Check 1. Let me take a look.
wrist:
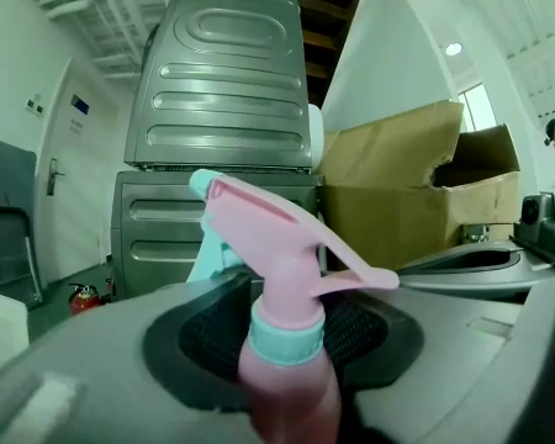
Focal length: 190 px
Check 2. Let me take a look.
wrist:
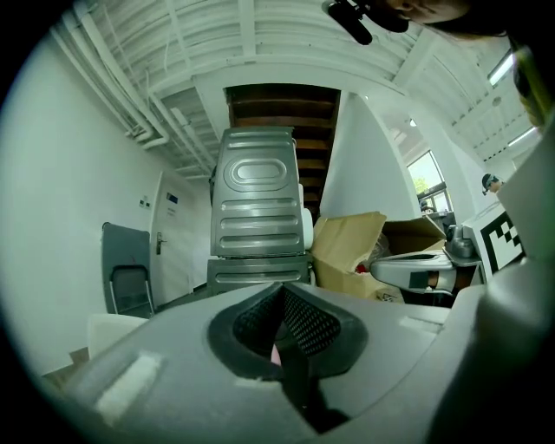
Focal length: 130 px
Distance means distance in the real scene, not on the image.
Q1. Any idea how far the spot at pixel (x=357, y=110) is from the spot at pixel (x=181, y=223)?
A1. roughly 300.0 centimetres

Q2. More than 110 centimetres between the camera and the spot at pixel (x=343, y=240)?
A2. nope

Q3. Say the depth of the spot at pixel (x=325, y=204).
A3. The camera is 216.5 centimetres from the spot at pixel (x=325, y=204).

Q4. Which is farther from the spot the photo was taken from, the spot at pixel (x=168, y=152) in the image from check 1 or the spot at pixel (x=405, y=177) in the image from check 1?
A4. It's the spot at pixel (x=168, y=152) in the image from check 1.

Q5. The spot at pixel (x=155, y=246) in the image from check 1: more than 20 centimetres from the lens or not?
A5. yep

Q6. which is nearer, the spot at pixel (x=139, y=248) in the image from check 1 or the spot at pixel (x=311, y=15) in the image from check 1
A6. The spot at pixel (x=139, y=248) in the image from check 1, it seems.

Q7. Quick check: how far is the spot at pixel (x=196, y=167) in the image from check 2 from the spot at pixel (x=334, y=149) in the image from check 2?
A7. ~221.7 centimetres

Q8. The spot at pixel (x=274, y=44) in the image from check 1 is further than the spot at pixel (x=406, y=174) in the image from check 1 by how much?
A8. 8.3 centimetres more distance.

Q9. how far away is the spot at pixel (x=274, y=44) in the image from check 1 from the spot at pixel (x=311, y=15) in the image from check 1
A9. I'd say 111.1 centimetres.

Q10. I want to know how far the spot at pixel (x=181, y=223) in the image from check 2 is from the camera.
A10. Its depth is about 201.6 centimetres.

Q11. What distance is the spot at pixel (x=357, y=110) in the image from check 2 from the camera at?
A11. The spot at pixel (x=357, y=110) in the image from check 2 sits about 100.2 centimetres away.

